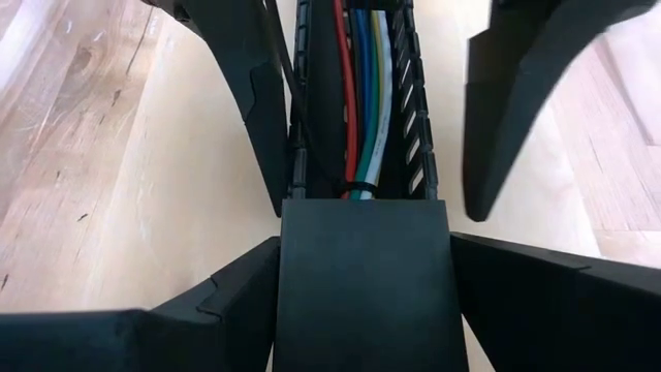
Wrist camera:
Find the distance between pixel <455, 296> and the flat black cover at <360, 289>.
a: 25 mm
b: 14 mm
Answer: a
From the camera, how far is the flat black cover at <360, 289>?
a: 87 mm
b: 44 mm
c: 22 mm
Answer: a
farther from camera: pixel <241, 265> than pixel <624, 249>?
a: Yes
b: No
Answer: b
